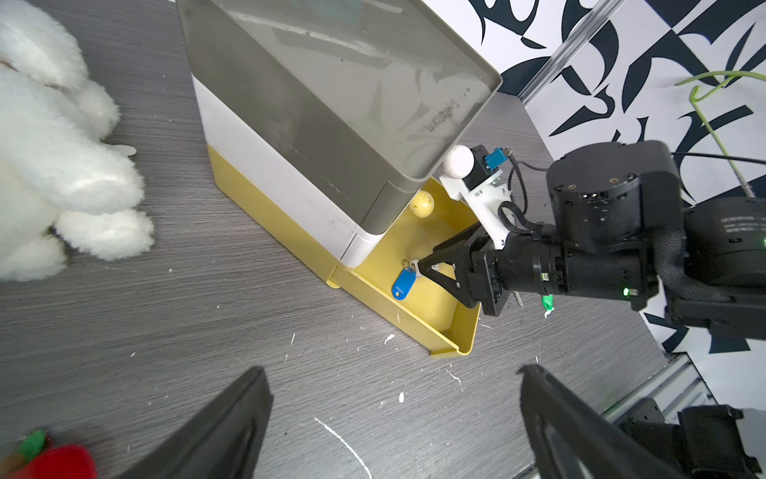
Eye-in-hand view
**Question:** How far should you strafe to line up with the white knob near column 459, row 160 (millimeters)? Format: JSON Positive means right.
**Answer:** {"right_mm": 66}

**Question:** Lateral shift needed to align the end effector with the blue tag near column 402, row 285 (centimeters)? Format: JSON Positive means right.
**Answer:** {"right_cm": 1.7}

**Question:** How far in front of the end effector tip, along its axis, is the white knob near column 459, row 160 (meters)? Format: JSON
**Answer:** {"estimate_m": 0.198}

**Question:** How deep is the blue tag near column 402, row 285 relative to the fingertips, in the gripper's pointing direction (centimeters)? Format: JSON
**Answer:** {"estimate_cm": 23.1}

